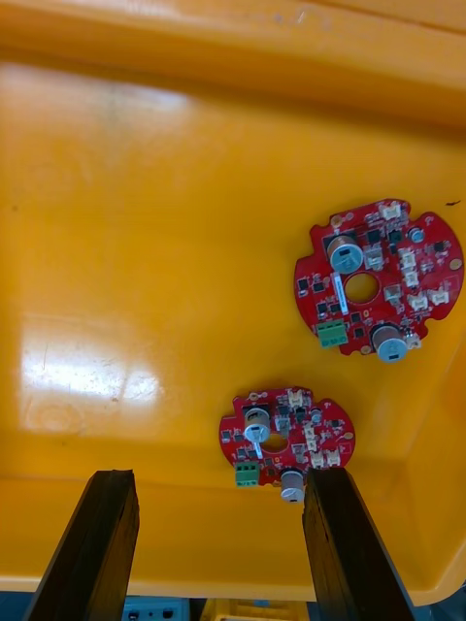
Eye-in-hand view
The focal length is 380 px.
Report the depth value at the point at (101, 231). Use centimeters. 20.2 cm.
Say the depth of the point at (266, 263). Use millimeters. 214 mm.
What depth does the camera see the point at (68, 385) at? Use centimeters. 24.3 cm.
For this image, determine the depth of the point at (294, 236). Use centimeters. 20.8 cm.
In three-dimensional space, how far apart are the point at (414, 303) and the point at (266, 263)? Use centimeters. 8.4 cm.
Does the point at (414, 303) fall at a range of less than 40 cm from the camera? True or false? True.
